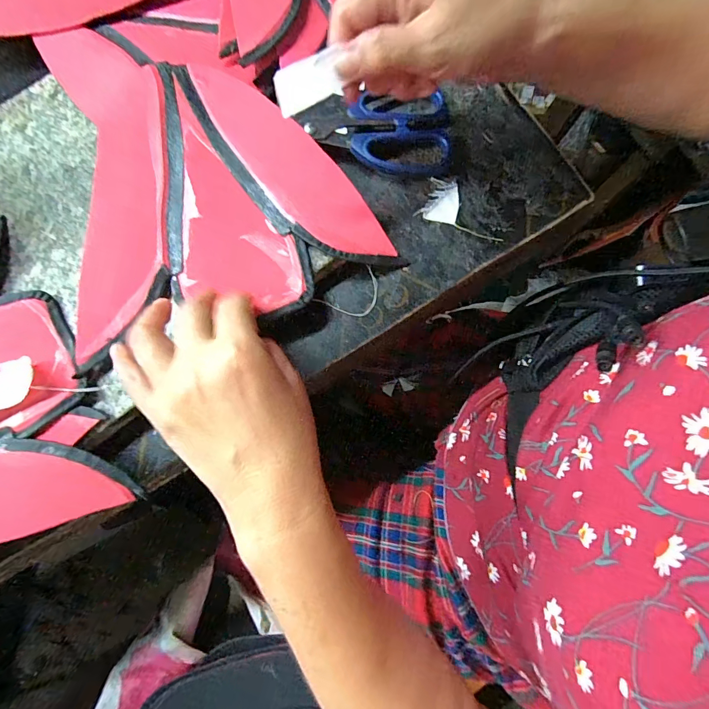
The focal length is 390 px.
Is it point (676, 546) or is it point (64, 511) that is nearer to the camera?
point (676, 546)

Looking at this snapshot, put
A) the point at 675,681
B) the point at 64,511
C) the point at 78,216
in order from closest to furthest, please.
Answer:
the point at 675,681, the point at 64,511, the point at 78,216

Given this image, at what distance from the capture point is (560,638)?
202mm

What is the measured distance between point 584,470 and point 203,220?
303 mm

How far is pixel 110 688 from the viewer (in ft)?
1.333

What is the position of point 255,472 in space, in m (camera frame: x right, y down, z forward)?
(-0.048, 0.058, 0.191)

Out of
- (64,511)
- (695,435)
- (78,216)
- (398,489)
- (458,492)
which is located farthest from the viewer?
(398,489)

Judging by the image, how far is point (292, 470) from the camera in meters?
0.194

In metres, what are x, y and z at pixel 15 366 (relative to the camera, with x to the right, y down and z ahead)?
(-0.222, 0.008, 0.257)

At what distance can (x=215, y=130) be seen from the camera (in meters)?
0.294

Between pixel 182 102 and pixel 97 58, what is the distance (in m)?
0.097

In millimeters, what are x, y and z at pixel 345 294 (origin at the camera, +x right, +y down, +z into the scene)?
(-7, -46, 298)

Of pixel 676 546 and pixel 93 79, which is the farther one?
pixel 93 79

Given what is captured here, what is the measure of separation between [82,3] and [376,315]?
0.364 metres

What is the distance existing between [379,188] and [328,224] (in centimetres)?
6.0

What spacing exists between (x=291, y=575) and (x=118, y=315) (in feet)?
0.667

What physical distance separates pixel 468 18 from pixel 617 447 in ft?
0.804

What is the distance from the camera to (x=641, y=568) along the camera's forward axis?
0.604 ft

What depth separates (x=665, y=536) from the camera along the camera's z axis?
0.184m

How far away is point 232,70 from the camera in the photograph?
31.3 cm

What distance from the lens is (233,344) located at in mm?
196

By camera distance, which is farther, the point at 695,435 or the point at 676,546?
the point at 695,435

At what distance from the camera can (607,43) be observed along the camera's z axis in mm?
221
